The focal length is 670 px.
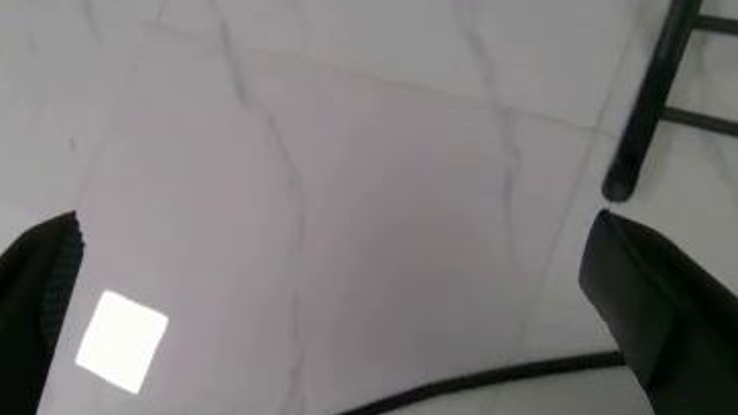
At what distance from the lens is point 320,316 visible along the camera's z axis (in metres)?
0.994

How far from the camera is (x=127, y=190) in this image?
1112 mm

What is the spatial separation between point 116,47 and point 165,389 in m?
0.638

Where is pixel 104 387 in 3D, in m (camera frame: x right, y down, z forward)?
(-0.433, 0.295, 1.023)

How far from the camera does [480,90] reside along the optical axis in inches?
41.39

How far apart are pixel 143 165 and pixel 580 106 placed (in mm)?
706

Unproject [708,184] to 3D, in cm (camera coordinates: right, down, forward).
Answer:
(44.9, -2.9, 95.4)

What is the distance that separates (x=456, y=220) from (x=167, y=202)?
0.477m

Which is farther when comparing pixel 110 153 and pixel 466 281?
pixel 110 153

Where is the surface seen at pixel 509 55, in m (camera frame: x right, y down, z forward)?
(0.208, -0.228, 1.058)

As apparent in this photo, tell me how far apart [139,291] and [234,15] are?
51.4 cm

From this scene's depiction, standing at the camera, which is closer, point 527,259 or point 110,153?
point 527,259

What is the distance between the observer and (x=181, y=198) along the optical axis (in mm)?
1090

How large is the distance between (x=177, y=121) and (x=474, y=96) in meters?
0.497

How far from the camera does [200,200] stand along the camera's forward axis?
42.61 inches

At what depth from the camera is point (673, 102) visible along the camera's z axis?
3.258ft

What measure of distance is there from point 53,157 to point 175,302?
380mm

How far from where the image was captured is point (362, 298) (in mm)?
991

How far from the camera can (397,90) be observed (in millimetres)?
1076

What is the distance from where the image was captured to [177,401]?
99.5 cm

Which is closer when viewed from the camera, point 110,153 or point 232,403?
point 232,403
